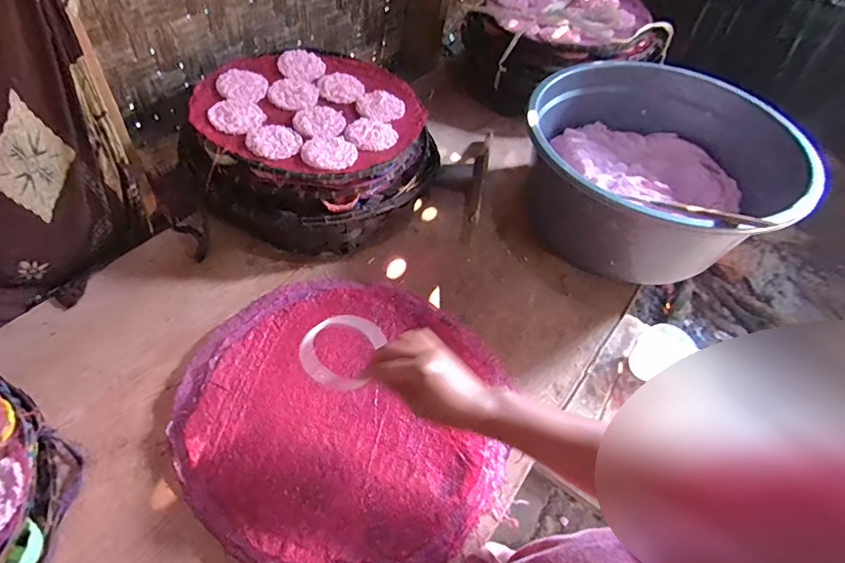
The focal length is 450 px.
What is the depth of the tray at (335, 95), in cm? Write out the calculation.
Opposite edges: (193, 90), (420, 133)
Physical span ~ 37.8 cm
Span in pixels = sqrt((420 - 193)**2 + (133 - 90)**2) = 231 px
Depth = focal length * physical span / span in pixels = 450 * 37.8 / 231 = 73.6 cm
